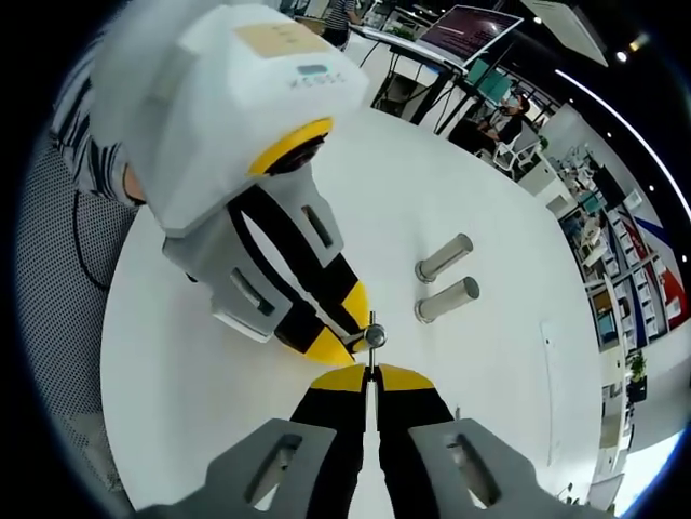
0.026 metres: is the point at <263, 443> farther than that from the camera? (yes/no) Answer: Yes
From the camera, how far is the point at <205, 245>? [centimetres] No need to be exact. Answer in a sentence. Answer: Seen from the camera, the point at <205, 245> lies at a depth of 8 centimetres.
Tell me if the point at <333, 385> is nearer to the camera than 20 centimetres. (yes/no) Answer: Yes
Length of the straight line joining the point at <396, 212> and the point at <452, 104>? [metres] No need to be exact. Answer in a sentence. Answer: The actual distance between the point at <396, 212> and the point at <452, 104> is close to 1.87 metres.
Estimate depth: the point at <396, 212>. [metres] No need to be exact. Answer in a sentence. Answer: The point at <396, 212> appears at a camera distance of 0.26 metres.
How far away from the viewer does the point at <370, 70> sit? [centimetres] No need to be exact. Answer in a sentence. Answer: The distance between the lens and the point at <370, 70> is 132 centimetres.
